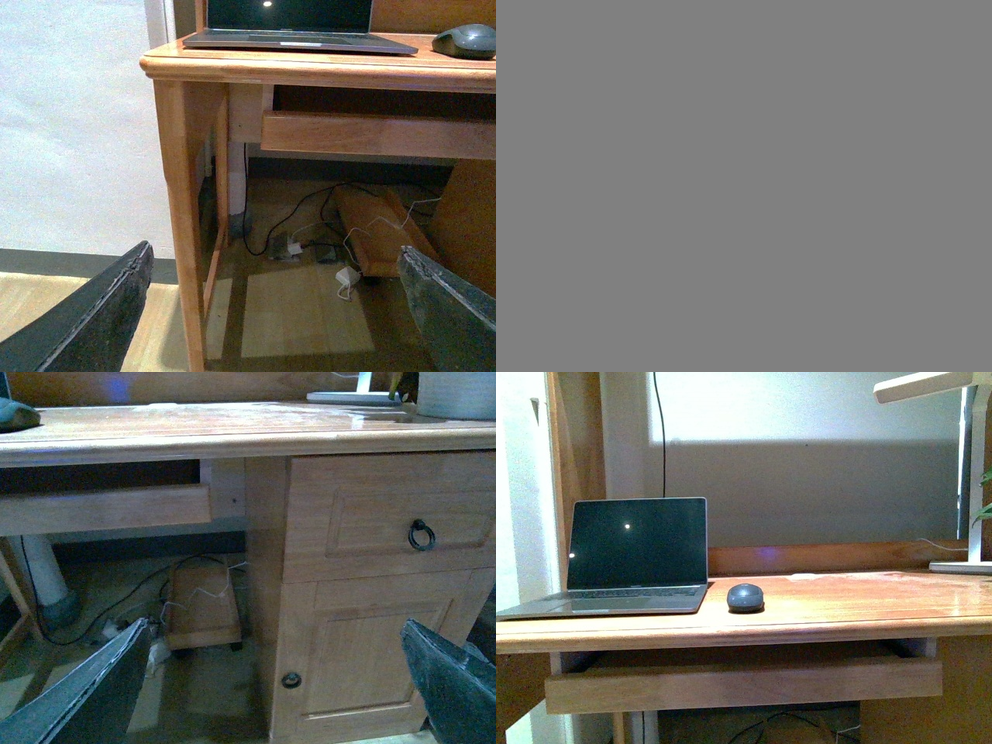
(1) Sideways, where's the mouse at [466, 39] compared to the fingertips?
Solution: 26.6 centimetres right
(2) which way in the cam pic up or down so the jaws face the mouse at [466, 39]
Solution: up
(3) The mouse at [466, 39] — how far ahead of the fingertips along the approach axis?
Solution: 35.0 centimetres
